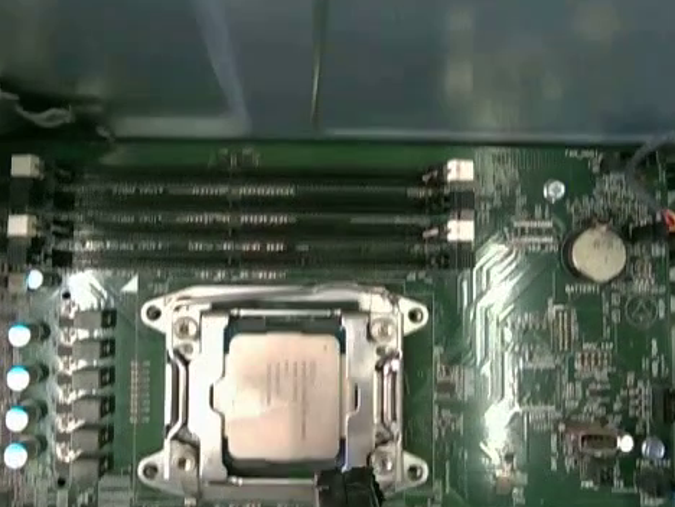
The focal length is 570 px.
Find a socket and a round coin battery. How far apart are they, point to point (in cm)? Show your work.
Socket: pixel (284, 399), depth ~ 19.7 cm
Round coin battery: pixel (596, 254), depth ~ 20.5 cm
Offset in the image plane ~ 12.2 cm
Depth offset = 20.5 - 19.7 = 0.8 cm
Distance = sqrt(offset in the image plane**2 + depth offset**2) = sqrt(12.2**2 + 0.8**2) = 12.2 cm
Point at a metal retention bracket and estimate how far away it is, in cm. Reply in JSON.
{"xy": [175, 393], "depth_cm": 20.1}
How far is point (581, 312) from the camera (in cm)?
21.0
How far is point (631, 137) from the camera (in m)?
0.21
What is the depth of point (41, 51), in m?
0.15
